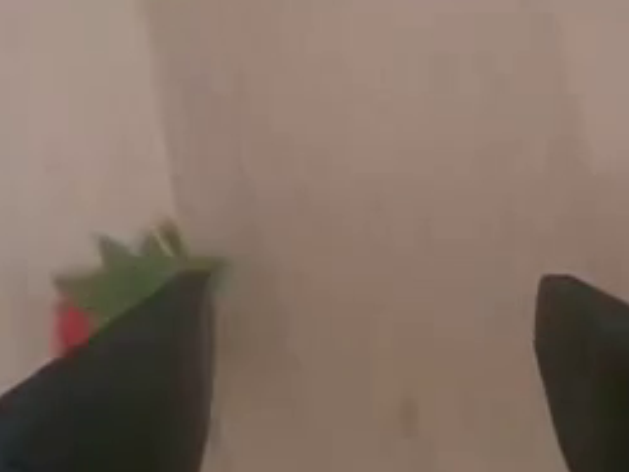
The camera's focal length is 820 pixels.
What's the range from the camera to the spot at pixel column 369, row 308, in centimetres? Round it. Number only.
Answer: 19
What depth would a depth sensor at the camera report for the spot at pixel column 51, row 305, in centimetres? Round it. Number only.
Answer: 20
How far does the spot at pixel column 226, row 189 lie from the point of view of this shot, in centimetres? Round it. Number only.
Answer: 19
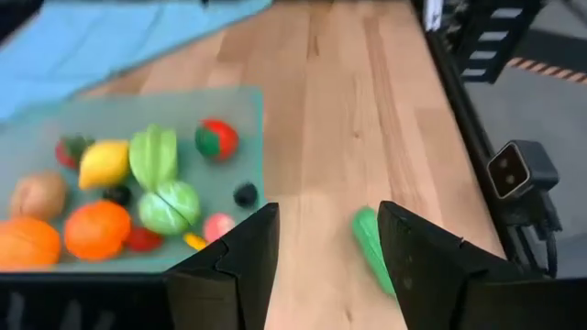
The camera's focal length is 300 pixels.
What's the range from the camera to the spot at pixel column 569, row 20, in centimetres? Round it. Number only.
Answer: 214
What depth would a depth sensor at the camera report for the spot at pixel column 410, row 224, in centimetres? Round it. Number only.
Answer: 9
How far does the spot at pixel column 471, row 49 lie from the point of view of this shot, in centimetres? Round it. Number only.
Answer: 61
